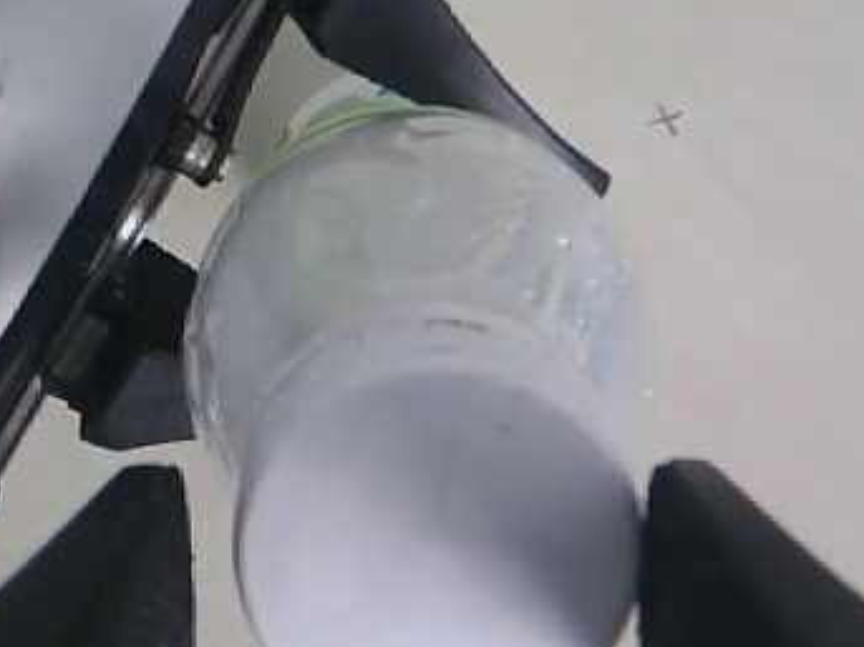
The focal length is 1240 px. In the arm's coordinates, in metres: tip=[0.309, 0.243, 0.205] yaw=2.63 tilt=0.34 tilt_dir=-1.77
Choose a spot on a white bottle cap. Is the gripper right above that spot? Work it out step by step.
White bottle cap: at (442, 512)
Going straight down, the gripper lands at: (424, 559)
Gap right in the image ≈ 0.002 m
Gap up in the image ≈ 0.005 m
Image right, in the arm's axes = (cos(yaw), sin(yaw)) = (cos(2.63), sin(2.63)) = (-0.872, 0.490)
Image up, in the arm's axes = (-sin(yaw), cos(yaw)) = (-0.490, -0.872)
Move = gap right * image right + gap up * image up = 0.002 * (-0.872, 0.490) + 0.005 * (-0.490, -0.872) = (-0.004, -0.003) m
New position = tip + move = (0.309, 0.243) + (-0.004, -0.003) = (0.305, 0.240) m
Length of the move = sqrt((-0.004)^2 + (-0.003)^2) = 0.005 m
Lined up (within 0.02 m)? 0.005 < 0.02, so yes
